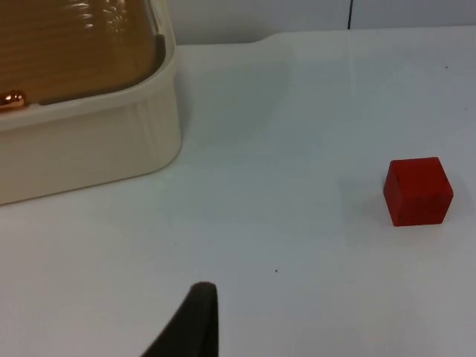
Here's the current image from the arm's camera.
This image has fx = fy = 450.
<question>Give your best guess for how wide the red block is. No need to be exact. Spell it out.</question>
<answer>Seven centimetres.</answer>
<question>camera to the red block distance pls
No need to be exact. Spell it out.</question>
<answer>Forty-five centimetres.</answer>
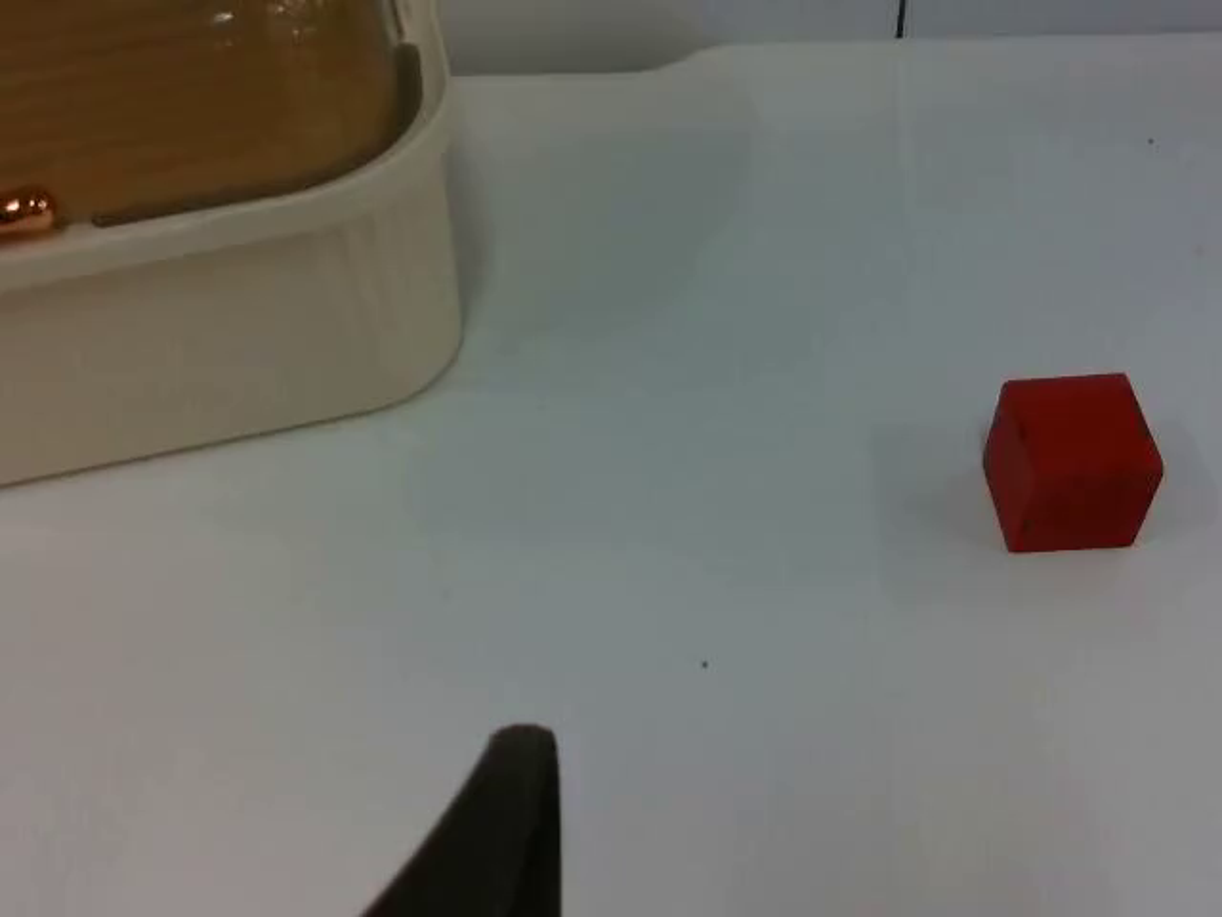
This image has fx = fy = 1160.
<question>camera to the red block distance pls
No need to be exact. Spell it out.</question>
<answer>Forty-five centimetres.</answer>
